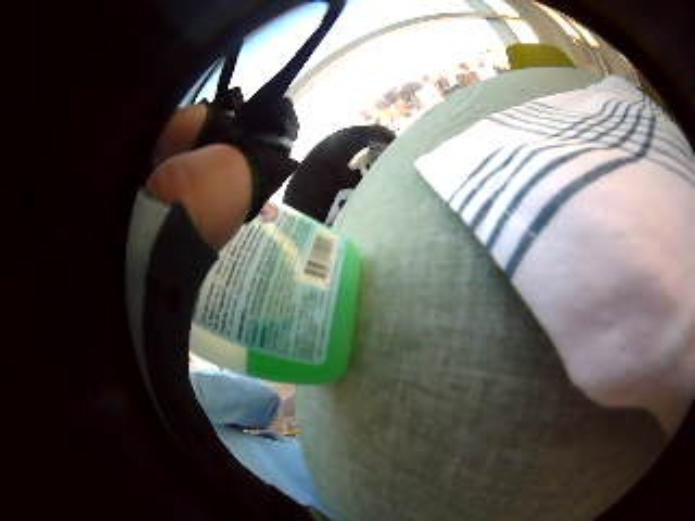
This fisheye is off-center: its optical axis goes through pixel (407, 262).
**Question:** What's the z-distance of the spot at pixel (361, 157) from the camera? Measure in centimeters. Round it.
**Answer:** Approximately 31 centimeters.

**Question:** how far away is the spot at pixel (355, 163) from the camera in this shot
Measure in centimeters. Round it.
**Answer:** Its depth is about 31 centimeters.

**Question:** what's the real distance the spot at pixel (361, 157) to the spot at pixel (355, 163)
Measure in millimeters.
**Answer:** Estimated: 18 millimeters.

